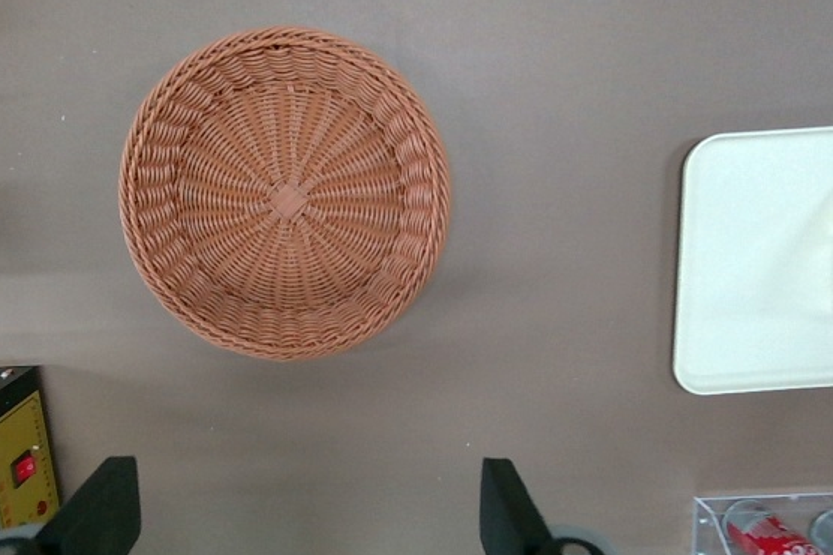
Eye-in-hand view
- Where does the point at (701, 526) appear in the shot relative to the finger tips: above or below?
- Below.
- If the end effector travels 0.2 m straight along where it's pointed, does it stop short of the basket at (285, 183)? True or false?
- True.
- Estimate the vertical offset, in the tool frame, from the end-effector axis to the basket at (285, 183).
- Up: 0.078 m.
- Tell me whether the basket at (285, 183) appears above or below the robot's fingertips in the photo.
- Above.
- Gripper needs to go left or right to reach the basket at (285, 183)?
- Left.
